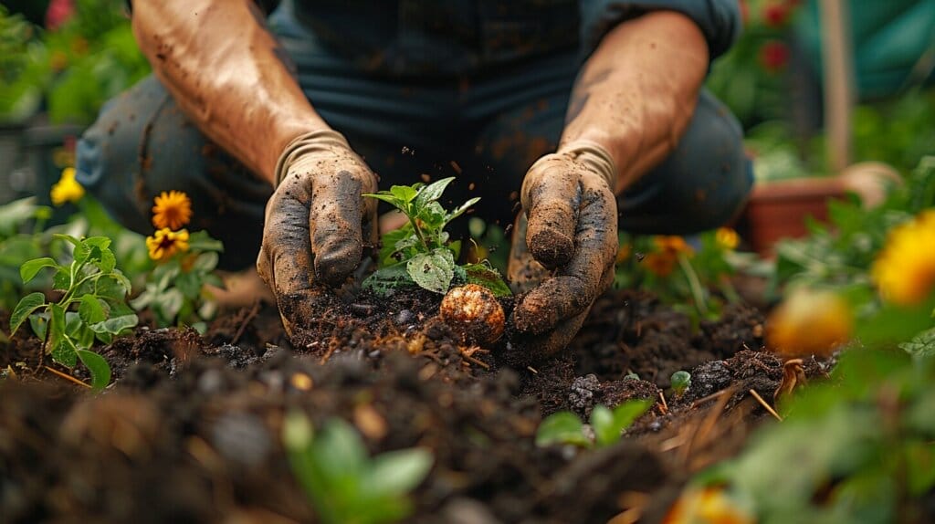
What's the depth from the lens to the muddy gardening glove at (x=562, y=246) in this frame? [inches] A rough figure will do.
42 inches

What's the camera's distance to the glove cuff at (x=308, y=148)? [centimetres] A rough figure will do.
118 centimetres

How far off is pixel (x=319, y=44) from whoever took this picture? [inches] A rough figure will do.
62 inches

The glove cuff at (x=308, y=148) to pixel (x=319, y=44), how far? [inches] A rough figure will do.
17 inches

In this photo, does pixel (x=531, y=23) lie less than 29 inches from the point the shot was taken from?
No

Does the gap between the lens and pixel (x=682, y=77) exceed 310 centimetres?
No

